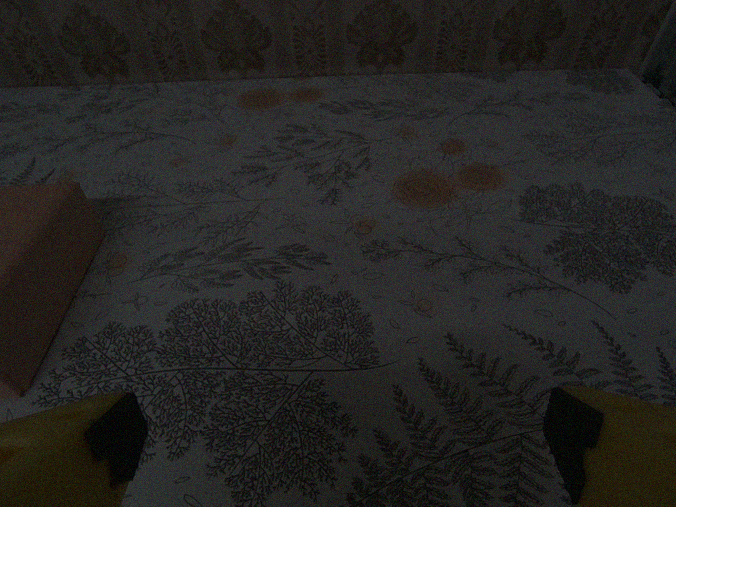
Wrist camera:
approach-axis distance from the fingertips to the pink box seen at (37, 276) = 10.2 centimeters
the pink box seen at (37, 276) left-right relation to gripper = left
